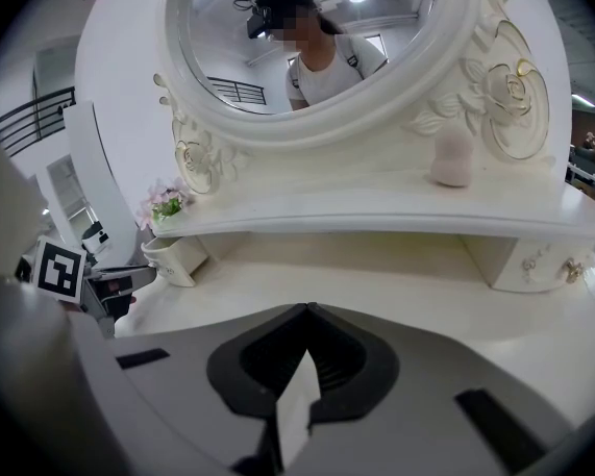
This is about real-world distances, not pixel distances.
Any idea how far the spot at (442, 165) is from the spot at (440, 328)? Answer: approx. 14.3 cm
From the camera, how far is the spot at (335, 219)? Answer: approx. 11.3 cm
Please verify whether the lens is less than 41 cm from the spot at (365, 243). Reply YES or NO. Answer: YES
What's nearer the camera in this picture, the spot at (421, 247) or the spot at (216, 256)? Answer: the spot at (421, 247)
